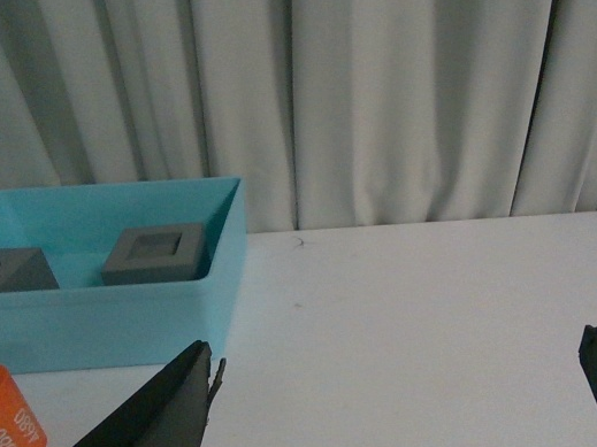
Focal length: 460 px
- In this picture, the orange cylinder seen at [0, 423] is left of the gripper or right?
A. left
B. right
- A
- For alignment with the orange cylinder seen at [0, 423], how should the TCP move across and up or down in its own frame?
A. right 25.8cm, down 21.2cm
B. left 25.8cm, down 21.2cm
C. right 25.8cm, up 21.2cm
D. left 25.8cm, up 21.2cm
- B
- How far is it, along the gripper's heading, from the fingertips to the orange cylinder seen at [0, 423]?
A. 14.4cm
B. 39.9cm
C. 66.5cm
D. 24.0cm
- A
